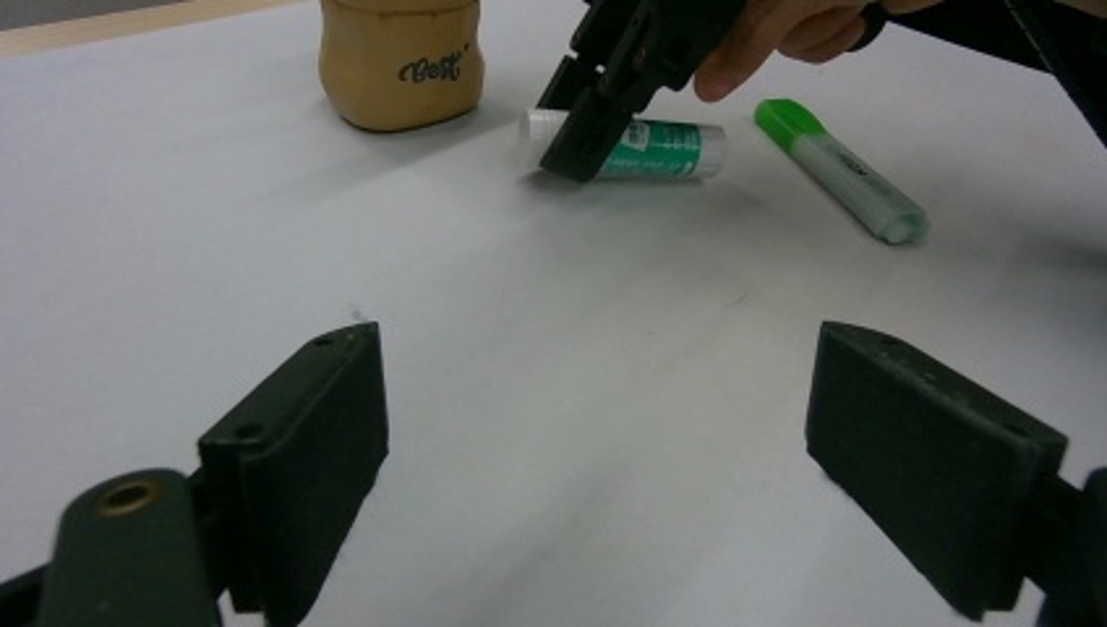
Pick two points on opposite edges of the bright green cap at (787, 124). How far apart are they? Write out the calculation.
Actual size ≈ 2.7 cm
Endpoints: (773, 139), (804, 107)
Apparent size = sqrt((804 - 773)^2 + (139 - 107)^2) = 45 px
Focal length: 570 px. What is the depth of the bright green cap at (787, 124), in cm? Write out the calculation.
Distance from the camera = focal length * actual size / apparent size = 570 * 2.7 / 45 = 34.2 cm
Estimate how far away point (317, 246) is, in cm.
23.0
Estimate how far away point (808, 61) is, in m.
0.25
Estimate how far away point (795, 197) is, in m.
0.29
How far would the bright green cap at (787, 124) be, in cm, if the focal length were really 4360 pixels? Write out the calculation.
Distance from the camera = focal length * actual size / apparent size = 4360 * 2.7 / 45 = 261.6 cm
